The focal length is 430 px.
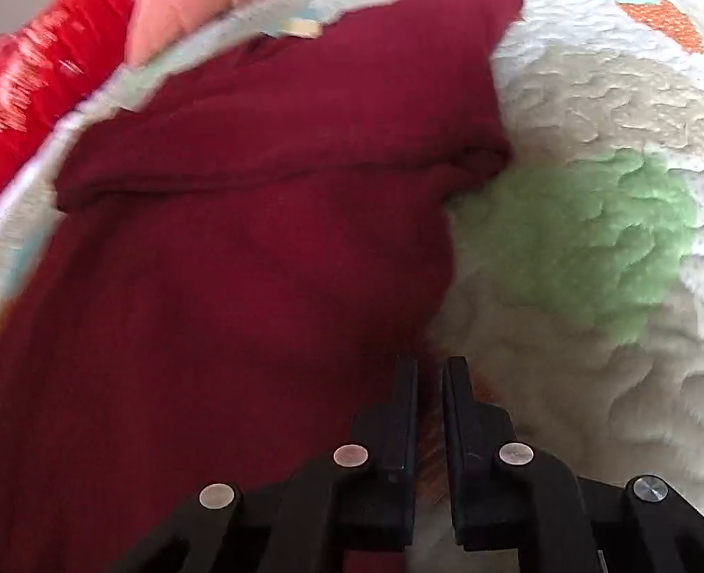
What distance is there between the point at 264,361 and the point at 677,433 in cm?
14.4

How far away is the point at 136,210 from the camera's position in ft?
0.879

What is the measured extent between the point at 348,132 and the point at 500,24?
0.421ft

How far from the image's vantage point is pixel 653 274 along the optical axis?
0.127 metres

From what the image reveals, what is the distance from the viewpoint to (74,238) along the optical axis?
0.932 ft

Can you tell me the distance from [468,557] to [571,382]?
6.4 centimetres

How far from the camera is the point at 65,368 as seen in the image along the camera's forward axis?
8.29 inches

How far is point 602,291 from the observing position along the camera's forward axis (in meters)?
0.133

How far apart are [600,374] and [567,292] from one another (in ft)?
0.108

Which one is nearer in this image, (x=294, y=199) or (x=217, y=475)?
(x=217, y=475)

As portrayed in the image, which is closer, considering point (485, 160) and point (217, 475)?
point (217, 475)

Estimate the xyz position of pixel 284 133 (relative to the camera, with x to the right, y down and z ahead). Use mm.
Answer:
(-39, -83, 226)

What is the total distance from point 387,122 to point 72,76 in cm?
68.2

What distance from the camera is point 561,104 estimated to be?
0.609 ft

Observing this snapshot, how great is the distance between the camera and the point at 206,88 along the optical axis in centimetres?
33.6

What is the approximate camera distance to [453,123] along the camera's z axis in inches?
7.02

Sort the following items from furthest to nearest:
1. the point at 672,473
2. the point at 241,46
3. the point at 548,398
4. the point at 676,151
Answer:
the point at 241,46, the point at 676,151, the point at 548,398, the point at 672,473

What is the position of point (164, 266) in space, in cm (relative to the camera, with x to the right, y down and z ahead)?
(-10.2, -0.9, 21.8)

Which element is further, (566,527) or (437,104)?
(437,104)

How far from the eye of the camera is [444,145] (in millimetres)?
174

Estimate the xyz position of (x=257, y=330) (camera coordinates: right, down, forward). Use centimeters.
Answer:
(-3.8, 1.8, 16.7)

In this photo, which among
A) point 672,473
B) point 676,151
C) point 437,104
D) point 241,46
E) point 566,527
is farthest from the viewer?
point 241,46

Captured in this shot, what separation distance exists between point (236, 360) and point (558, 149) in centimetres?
16.5
